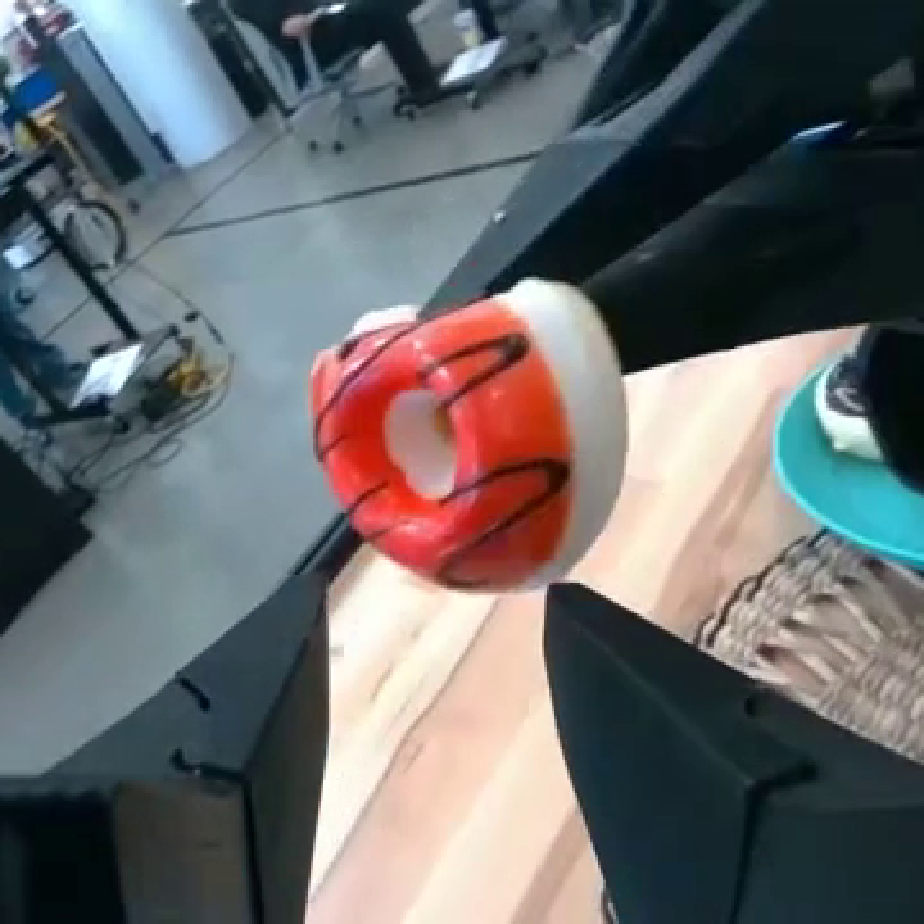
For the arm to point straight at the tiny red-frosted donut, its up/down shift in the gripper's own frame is 2.6cm up.
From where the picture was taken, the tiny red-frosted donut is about 9.4cm away.
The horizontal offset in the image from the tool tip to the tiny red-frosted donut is 0.1cm to the right.
